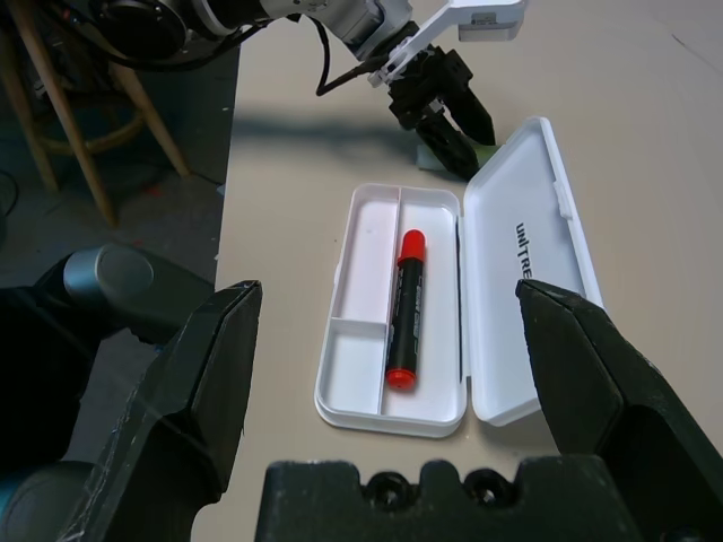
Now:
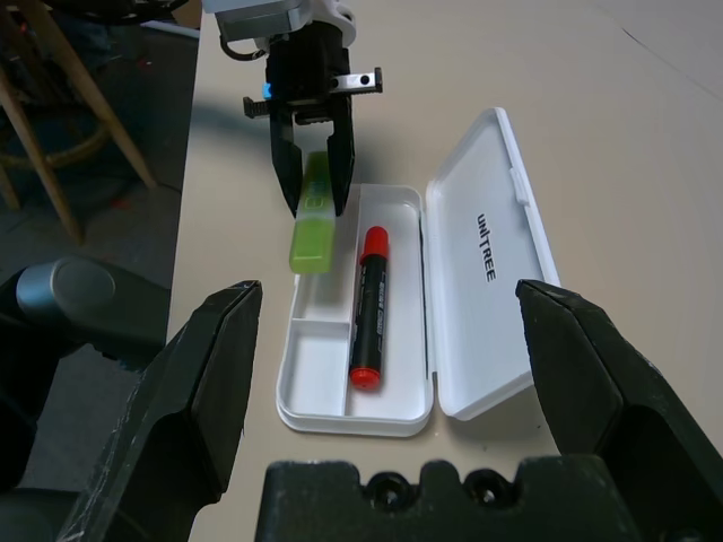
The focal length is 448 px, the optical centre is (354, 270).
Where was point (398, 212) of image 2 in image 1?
[435, 216]
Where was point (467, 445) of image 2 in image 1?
[499, 449]
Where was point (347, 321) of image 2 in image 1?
[384, 322]
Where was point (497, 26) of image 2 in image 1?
[539, 27]
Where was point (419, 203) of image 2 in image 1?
[457, 208]
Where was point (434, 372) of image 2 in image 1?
[468, 376]
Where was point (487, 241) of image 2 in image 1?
[526, 250]
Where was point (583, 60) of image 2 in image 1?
[627, 64]
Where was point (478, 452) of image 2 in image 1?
[510, 457]
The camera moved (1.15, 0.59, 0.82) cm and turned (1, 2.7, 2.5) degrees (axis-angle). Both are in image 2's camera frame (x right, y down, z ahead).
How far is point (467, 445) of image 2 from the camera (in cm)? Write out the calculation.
In image 1: (499, 449)
Lens distortion: small
Corrected for the turn = (499, 449) rotated by (-1, -2.7, -2.5) degrees = (485, 449)
Parallax in x = 485 - 467 = 18 px
Pixels from centre = 485 - 354 = 131 px
Depth = (focal length · move right - pixels from centre · move ahead) / parallax = (448 · 1.15 - 131 · 0.82) / 18 = (515.2 - 107.42) / 18 = 407.78 / 18 = 22.7 cm
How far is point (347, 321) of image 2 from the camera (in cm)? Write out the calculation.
In image 1: (384, 322)
Lens distortion: small
Corrected for the turn = (384, 322) rotated by (-1, -2.7, -2.5) degrees = (365, 329)
Parallax in x = 365 - 347 = 18 px
Pixels from centre = 365 - 354 = 11 px
Depth = (focal length · move right - pixels from centre · move ahead) / parallax = (448 · 1.15 - 11 · 0.82) / 18 = (515.2 - 9.02) / 18 = 506.18 / 18 = 28.1 cm
